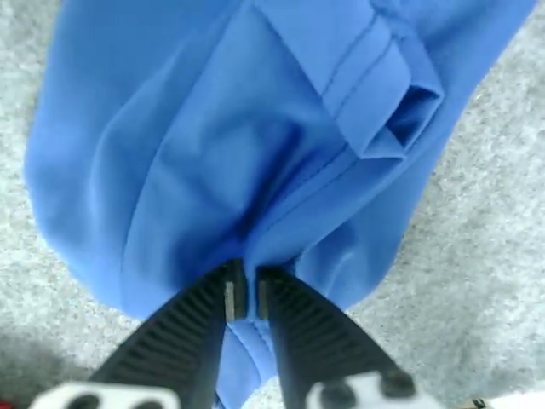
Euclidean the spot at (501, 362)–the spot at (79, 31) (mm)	267
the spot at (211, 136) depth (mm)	129
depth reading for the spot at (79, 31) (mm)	120
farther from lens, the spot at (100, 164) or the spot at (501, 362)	spot at (501, 362)
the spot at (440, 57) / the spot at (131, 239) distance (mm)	122
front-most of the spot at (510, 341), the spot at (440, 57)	spot at (440, 57)
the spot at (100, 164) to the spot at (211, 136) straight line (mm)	40
